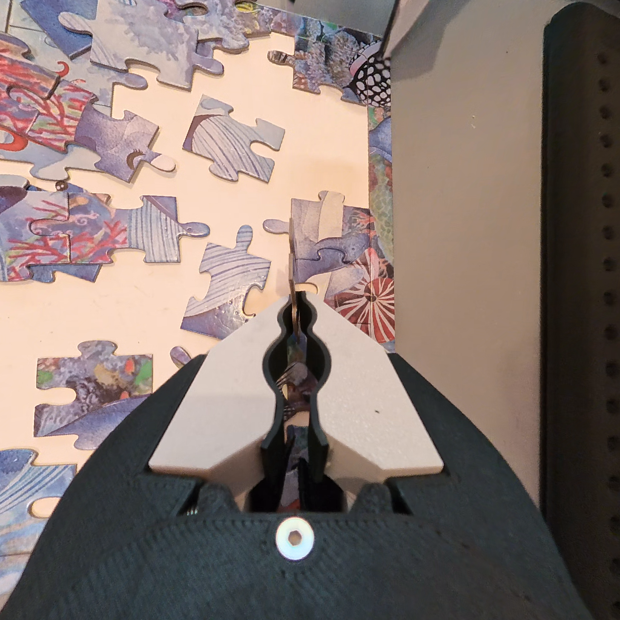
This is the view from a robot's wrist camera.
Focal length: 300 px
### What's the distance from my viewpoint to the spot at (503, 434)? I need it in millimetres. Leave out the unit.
186

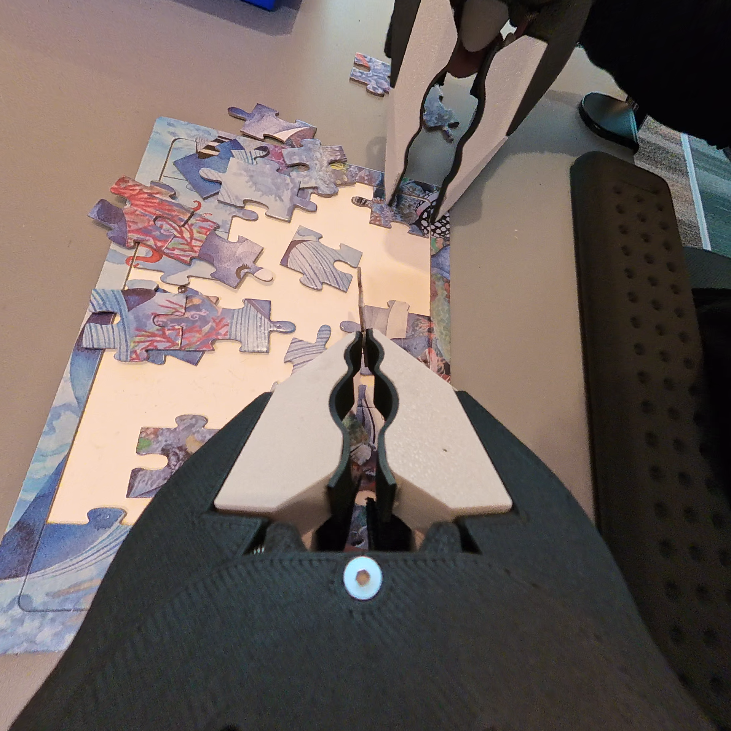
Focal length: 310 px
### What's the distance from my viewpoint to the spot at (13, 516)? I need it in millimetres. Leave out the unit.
140

